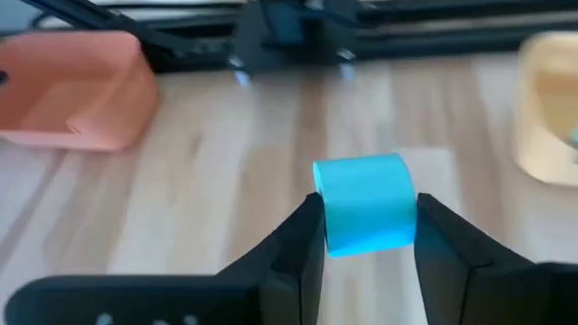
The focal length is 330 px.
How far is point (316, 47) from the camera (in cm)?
30.5
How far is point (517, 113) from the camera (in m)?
0.274
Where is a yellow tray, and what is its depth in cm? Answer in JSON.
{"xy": [537, 122], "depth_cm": 22.3}
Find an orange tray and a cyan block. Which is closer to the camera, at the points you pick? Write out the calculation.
Orange tray: at (70, 85), depth: about 34.6 cm
Cyan block: at (367, 203), depth: about 10.2 cm
Comparison: 10.2 < 34.6
Closer: cyan block
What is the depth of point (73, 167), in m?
0.300
